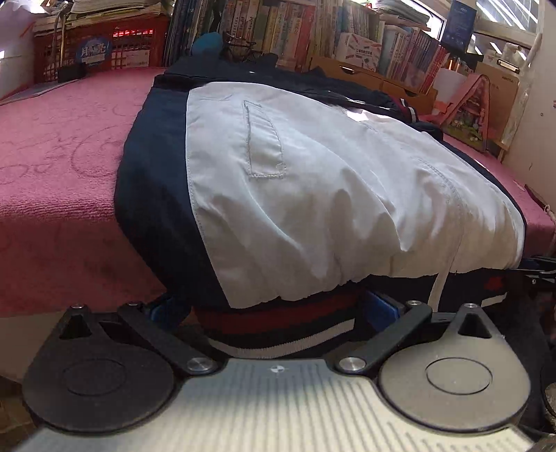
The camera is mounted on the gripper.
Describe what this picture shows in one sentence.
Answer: A piece of cloth with white, dark and red areas is draped over the edge of a pink-covered table, with rows of books behind it and two dark gripper fingers in front.
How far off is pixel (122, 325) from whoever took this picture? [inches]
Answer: 3.0 inches.
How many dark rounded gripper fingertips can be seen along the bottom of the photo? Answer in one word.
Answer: Two
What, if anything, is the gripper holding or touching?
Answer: The gripper's two dark fingers seem to be touching or holding the lower part of the dark, white and red striped cloth that hangs over the table's edge.
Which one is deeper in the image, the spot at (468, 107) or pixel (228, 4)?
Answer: The spot at (468, 107).
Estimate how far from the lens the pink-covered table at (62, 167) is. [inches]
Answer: 4.7 inches.
